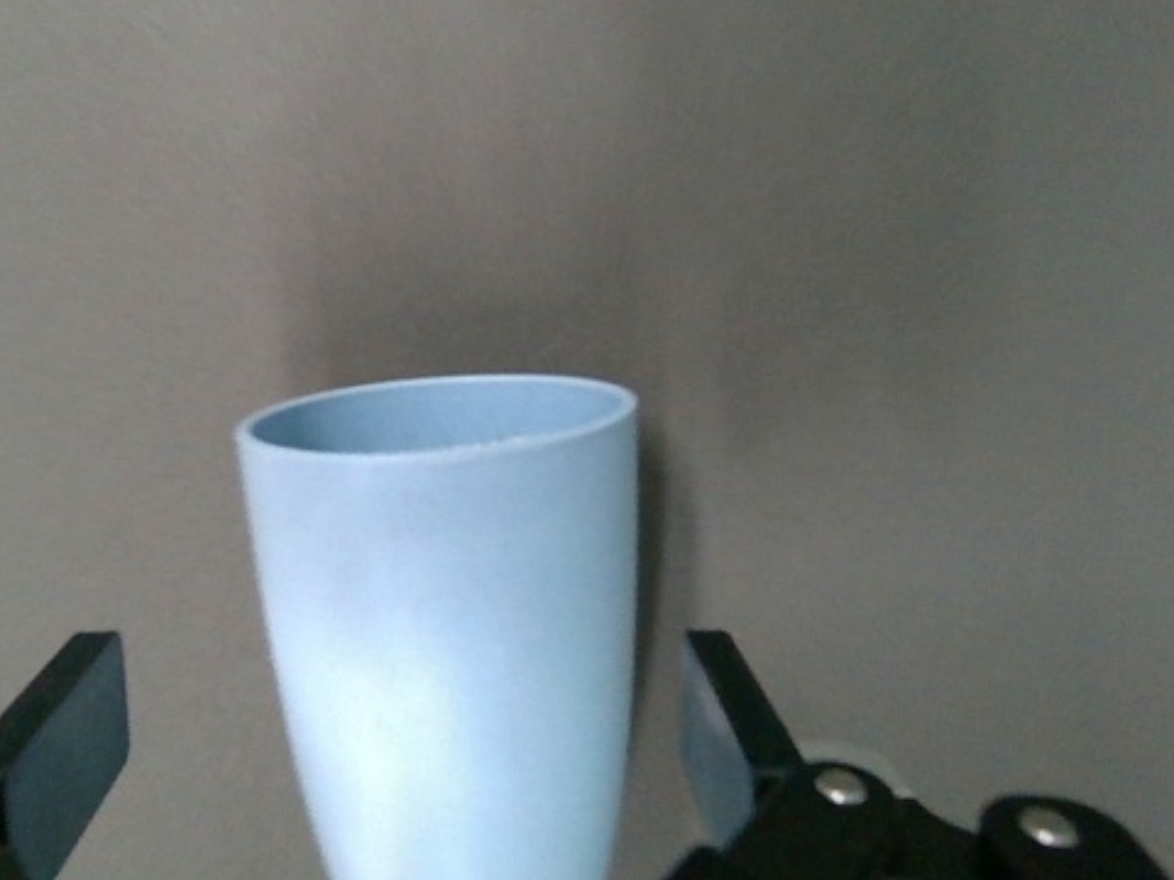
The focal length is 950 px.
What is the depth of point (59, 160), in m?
0.238
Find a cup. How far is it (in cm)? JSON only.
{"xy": [443, 521], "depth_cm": 15.4}
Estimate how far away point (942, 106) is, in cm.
22.1
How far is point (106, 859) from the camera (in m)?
0.238
